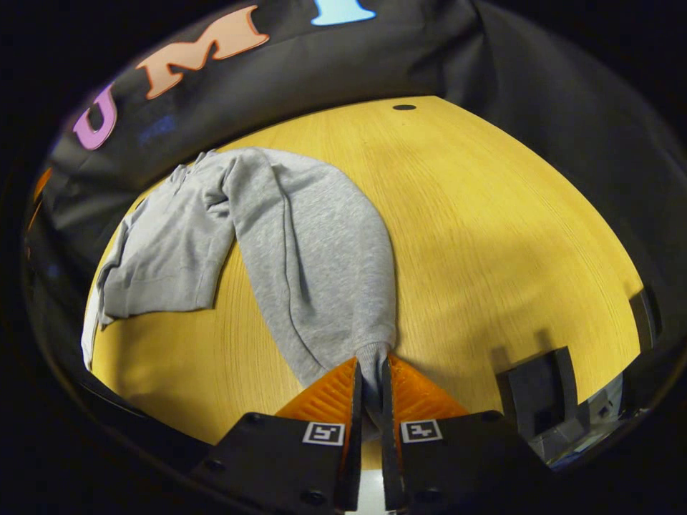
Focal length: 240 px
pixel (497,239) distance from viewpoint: 16.6 cm
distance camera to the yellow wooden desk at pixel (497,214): 18.0 cm
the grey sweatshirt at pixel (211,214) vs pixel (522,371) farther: the grey sweatshirt at pixel (211,214)
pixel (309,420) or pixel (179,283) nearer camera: pixel (309,420)
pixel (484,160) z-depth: 23.1 cm
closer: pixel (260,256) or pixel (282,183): pixel (260,256)
